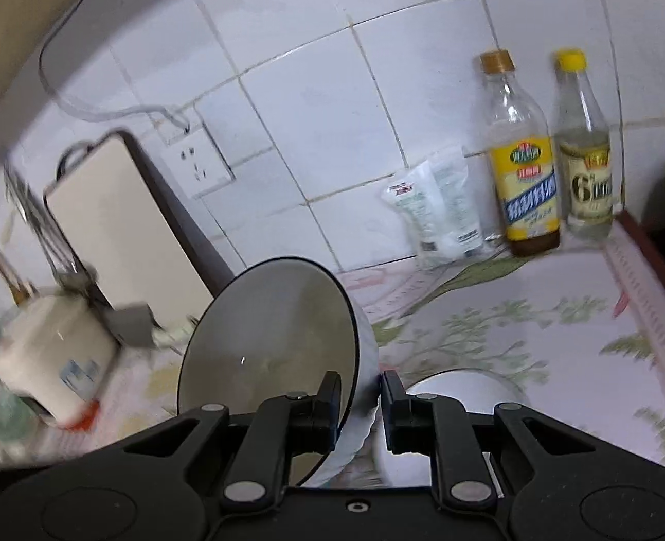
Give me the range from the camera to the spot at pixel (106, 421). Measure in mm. 572 mm or so.
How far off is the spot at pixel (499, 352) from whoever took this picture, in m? The camera is 0.37 m from the spot at pixel (499, 352).
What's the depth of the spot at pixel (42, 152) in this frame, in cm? Looks like 52 cm.
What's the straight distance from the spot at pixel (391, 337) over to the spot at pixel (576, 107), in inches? It comes to 14 in.
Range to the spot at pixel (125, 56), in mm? Its depth is about 411 mm.
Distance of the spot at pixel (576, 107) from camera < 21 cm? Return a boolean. false
